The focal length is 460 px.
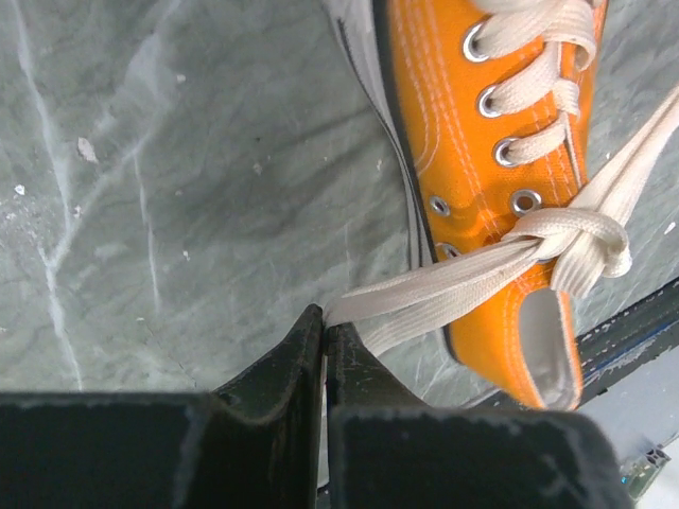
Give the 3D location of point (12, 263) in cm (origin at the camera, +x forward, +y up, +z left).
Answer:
(13.2, -0.3, 9.4)

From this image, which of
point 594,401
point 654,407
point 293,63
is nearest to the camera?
point 293,63

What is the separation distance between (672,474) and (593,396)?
26.48 inches

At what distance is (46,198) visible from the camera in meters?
0.127

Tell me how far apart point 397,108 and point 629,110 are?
160 mm

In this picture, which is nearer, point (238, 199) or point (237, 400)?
point (237, 400)

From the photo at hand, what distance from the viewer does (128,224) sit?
141 mm

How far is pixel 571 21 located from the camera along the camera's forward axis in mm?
109

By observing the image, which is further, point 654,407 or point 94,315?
point 654,407

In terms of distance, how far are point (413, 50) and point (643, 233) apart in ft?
0.870

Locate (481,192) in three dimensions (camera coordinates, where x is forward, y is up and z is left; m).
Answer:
(0.134, 0.018, -0.042)

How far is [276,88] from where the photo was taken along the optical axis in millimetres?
138

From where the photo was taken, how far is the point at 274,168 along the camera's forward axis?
0.153 metres

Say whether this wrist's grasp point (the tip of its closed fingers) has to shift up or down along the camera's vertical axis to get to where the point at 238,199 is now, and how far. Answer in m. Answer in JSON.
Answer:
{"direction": "up", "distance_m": 0.037}

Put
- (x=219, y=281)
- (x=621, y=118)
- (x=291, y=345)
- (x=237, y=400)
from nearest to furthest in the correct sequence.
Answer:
1. (x=237, y=400)
2. (x=291, y=345)
3. (x=219, y=281)
4. (x=621, y=118)

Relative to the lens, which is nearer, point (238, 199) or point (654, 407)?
point (238, 199)

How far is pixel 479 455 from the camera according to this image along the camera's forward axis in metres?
0.032

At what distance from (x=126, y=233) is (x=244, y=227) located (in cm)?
3.7

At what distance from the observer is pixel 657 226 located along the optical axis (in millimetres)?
302

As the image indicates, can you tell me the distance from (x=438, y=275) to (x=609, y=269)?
0.164 ft

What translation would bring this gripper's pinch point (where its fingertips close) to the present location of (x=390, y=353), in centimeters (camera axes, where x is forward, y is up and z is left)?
(9.5, -3.5, -3.1)

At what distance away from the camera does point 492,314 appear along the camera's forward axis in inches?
6.30

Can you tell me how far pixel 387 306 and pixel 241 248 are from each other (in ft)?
0.204

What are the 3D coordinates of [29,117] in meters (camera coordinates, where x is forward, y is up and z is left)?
(0.115, 0.034, 0.078)

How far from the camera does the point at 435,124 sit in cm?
12.4

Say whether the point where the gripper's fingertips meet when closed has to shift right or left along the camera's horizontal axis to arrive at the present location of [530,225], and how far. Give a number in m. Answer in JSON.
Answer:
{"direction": "right", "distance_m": 0.058}

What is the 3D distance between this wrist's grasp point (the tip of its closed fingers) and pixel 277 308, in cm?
4.5
